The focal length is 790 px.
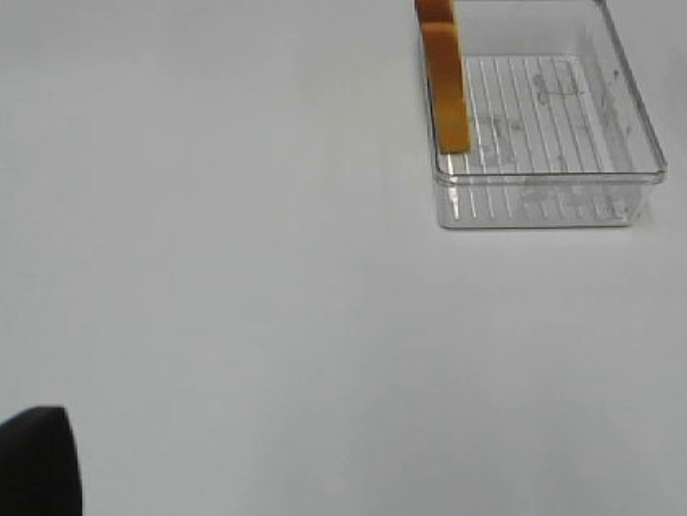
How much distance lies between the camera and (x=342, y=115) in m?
0.548

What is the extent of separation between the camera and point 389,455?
0.386 meters

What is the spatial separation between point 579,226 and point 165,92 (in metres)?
0.297

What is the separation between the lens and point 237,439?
1.291ft

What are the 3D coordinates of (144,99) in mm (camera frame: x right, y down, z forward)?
(-137, -110, 560)

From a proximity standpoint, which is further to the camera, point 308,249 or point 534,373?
point 308,249

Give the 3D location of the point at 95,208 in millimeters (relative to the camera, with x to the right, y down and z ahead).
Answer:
(-149, -30, 494)

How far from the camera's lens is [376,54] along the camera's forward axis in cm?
59.2

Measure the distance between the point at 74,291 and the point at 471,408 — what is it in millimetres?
227

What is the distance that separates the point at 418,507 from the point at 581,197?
208 mm

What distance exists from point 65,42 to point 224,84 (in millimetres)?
128

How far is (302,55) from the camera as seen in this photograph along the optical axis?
59.2cm

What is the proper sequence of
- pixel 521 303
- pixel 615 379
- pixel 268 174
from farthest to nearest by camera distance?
pixel 268 174 → pixel 521 303 → pixel 615 379

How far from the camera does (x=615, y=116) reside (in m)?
0.514

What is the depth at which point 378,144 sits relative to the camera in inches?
20.85

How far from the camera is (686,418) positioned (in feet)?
1.293

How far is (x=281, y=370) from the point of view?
41.8 cm

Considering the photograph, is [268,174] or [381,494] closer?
[381,494]

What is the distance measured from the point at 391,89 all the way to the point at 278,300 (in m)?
0.199

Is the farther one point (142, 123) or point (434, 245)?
point (142, 123)

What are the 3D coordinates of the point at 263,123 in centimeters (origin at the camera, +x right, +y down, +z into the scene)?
(-5.4, -9.1, 54.3)

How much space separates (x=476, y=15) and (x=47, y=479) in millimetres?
516

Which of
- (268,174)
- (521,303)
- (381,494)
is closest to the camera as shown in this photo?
(381,494)
